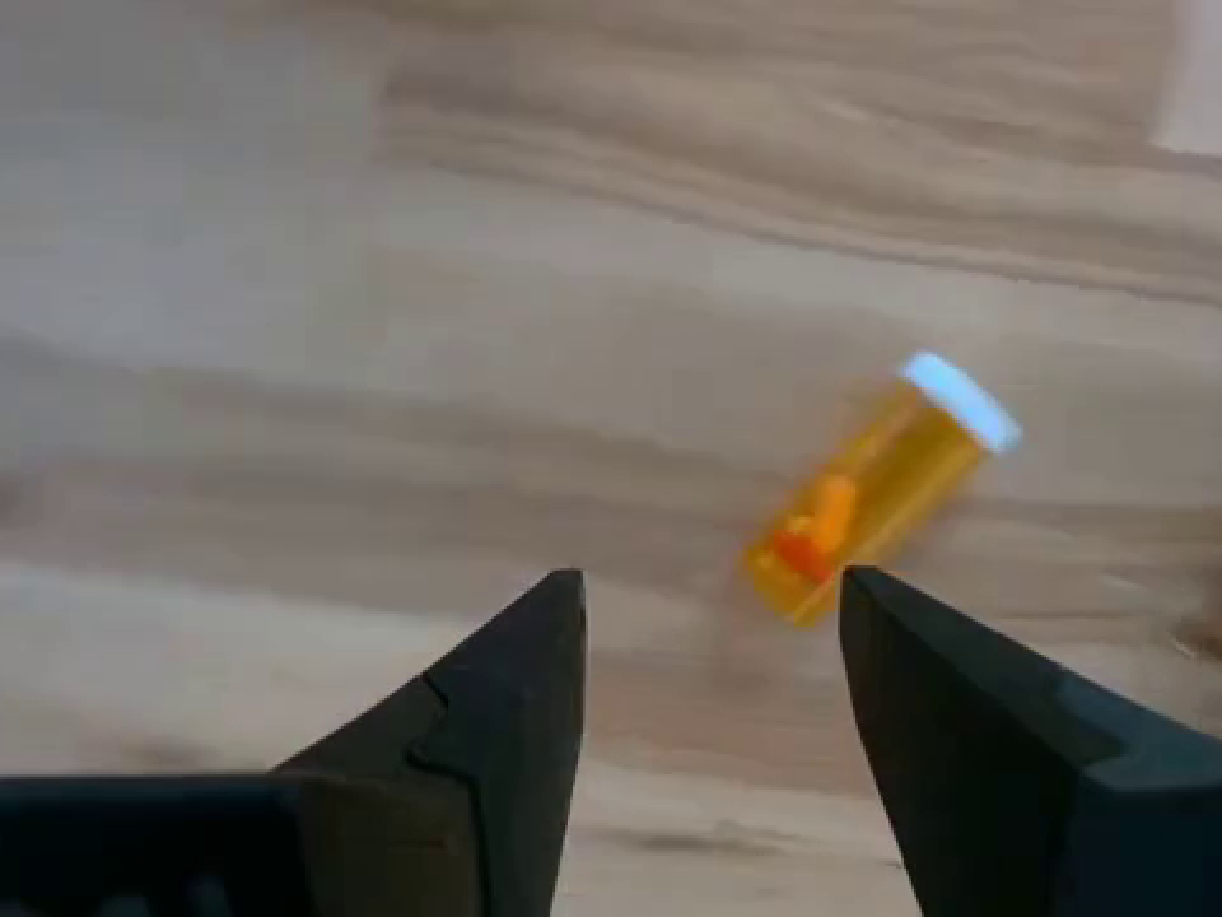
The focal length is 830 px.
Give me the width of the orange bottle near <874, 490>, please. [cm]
2.6

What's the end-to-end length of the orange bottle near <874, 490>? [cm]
7.1

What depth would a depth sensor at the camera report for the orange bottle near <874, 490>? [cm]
19.4

